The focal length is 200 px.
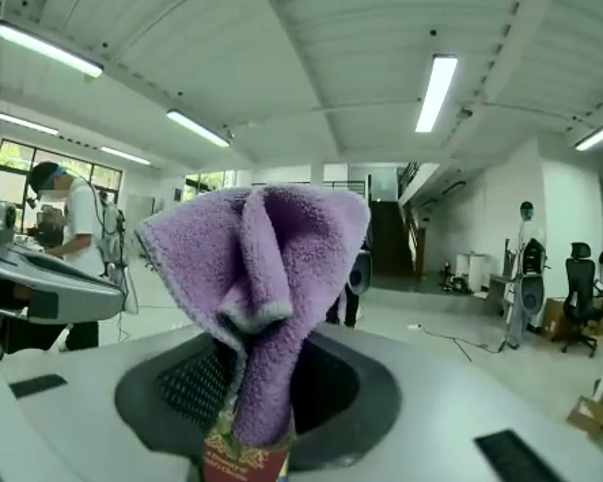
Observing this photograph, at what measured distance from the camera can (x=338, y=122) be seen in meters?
3.198

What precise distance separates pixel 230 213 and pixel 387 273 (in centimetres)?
607.3

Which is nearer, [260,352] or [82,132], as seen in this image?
[260,352]

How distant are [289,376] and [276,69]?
283.6cm

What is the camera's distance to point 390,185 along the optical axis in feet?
17.641

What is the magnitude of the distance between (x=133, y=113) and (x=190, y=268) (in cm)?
416.3

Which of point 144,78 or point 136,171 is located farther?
point 136,171

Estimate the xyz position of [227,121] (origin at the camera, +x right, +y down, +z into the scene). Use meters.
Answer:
(-1.244, -2.105, 3.065)

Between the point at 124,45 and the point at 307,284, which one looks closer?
the point at 307,284

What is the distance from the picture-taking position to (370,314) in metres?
3.411

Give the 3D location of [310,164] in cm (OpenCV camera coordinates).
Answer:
(23.2, -167.7, 439.9)

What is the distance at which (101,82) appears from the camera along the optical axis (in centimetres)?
148.3

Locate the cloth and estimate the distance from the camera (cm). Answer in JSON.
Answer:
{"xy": [256, 274], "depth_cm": 7.8}

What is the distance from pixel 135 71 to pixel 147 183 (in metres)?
3.718

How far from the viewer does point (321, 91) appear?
2.423m

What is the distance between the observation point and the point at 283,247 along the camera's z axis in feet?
0.315

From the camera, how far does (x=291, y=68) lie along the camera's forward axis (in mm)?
1955

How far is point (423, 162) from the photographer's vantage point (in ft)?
12.658
